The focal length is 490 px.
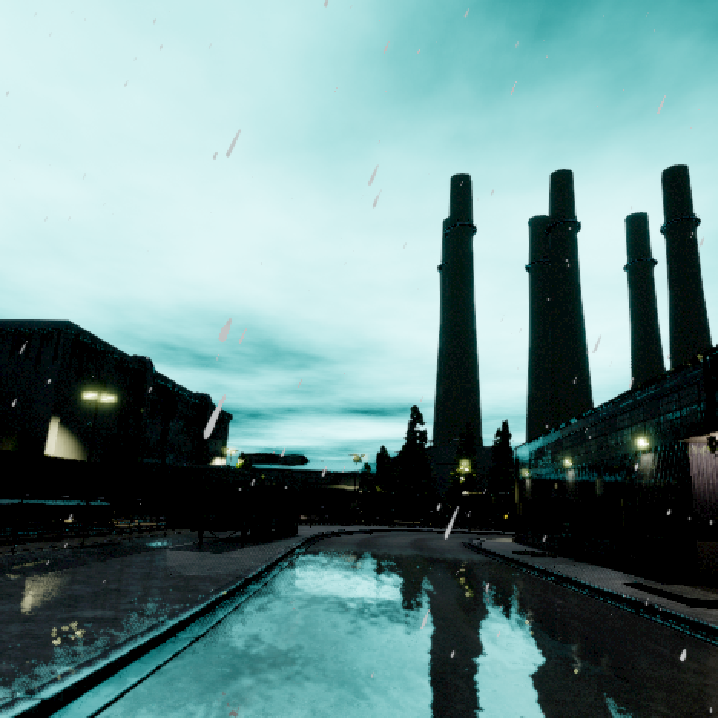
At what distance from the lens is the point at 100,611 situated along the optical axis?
870 cm

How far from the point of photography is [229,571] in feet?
48.6

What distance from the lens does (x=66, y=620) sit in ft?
25.9

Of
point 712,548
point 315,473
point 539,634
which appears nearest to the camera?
point 539,634

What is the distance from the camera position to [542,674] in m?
7.71

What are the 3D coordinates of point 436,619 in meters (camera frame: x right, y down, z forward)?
(1.82, 6.31, 11.21)

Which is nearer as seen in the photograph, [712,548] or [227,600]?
[227,600]

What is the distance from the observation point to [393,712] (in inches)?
227

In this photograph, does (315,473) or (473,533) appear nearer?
(473,533)

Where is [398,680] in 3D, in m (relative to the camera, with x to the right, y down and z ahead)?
(0.58, 4.89, 6.92)

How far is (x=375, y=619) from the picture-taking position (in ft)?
35.4

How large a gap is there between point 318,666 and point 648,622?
985cm

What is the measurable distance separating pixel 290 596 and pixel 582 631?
7.24 meters

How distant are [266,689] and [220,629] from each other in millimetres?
3254

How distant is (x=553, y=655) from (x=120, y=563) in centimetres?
1307

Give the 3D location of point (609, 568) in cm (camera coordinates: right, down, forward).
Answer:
(1193, 1028, 2338)

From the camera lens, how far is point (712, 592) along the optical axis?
598 inches

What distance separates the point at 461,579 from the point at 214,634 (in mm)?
12255

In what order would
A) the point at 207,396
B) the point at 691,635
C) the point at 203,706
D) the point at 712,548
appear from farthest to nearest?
the point at 207,396
the point at 712,548
the point at 691,635
the point at 203,706

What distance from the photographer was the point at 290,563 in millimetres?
19768

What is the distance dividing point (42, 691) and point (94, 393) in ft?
117

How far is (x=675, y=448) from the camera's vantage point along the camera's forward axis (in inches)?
742

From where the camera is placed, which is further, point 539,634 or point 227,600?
point 227,600
